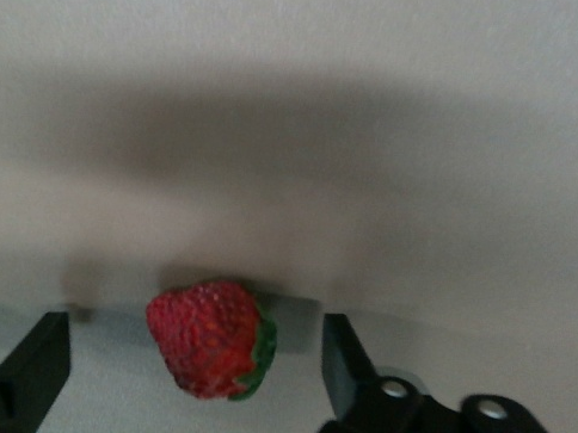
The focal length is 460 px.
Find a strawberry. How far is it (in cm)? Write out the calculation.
Location: (210, 328)
Opposite edges: (193, 287), (245, 397)
Size in the image = √((245 - 193)² + (397 - 287)²) = 122 px
Real size ≈ 3.5 cm
Distance from the camera = focal length · real size / size in the image = 460 · 3.5 / 122 = 13.2 cm
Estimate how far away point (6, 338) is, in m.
0.152
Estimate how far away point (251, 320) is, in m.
0.133
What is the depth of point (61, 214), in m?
0.139
